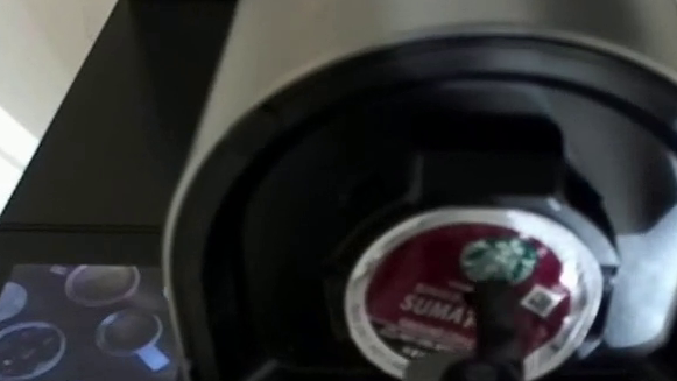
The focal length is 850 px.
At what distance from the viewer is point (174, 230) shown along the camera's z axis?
15.8 cm

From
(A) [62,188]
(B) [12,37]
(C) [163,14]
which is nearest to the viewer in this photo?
(A) [62,188]

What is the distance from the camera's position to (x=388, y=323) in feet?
0.550

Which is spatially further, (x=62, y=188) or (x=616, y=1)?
(x=62, y=188)

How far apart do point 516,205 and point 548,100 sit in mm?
19

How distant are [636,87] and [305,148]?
0.187 ft

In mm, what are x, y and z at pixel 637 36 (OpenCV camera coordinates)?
(49, -25, 137)

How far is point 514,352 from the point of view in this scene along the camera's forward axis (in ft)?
0.441

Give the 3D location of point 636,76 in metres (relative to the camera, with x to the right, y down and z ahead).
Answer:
(0.048, -0.018, 0.134)

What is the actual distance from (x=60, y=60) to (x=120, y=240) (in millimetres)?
231

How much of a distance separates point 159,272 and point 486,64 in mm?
157

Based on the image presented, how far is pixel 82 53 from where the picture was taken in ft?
1.550

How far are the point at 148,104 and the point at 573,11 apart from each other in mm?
224

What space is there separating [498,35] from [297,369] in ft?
0.303

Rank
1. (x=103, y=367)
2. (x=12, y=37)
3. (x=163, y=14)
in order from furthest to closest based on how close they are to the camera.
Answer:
1. (x=12, y=37)
2. (x=163, y=14)
3. (x=103, y=367)

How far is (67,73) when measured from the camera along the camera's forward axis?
48.1 centimetres

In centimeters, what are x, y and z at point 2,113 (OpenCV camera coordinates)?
(-18.1, -4.1, 49.8)

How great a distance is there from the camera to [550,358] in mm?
171

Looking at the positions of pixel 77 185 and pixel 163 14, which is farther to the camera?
pixel 163 14

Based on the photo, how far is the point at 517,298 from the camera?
0.532 feet

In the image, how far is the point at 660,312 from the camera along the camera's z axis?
0.177 meters

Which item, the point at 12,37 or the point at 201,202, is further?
the point at 12,37

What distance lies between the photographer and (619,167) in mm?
152
